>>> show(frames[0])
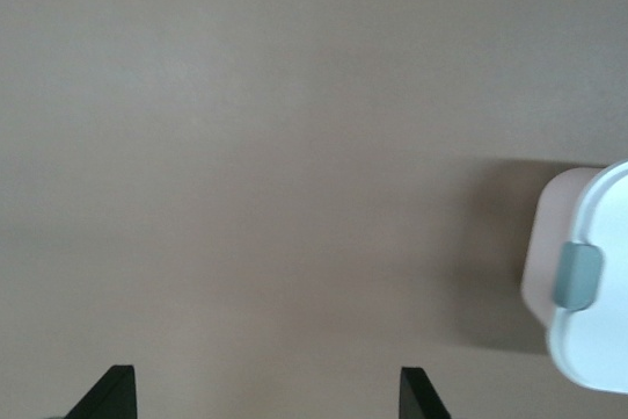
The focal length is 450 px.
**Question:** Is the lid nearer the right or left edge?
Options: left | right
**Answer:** right

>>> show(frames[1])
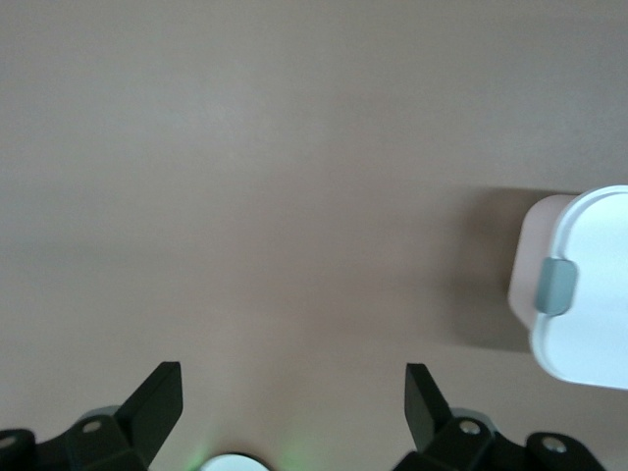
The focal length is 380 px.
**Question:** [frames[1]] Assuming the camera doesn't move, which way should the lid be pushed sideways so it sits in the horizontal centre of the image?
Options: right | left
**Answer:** left

